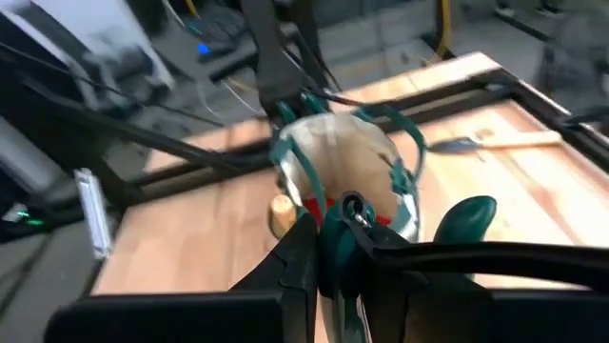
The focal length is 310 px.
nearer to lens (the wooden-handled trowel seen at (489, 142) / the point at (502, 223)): the point at (502, 223)
